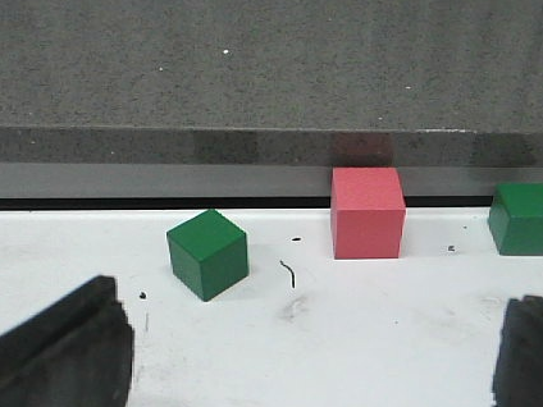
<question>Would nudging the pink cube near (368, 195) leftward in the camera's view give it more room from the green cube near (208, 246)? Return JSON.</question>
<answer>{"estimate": "no"}</answer>
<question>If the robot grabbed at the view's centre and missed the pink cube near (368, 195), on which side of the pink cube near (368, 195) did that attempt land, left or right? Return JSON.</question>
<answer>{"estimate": "left"}</answer>
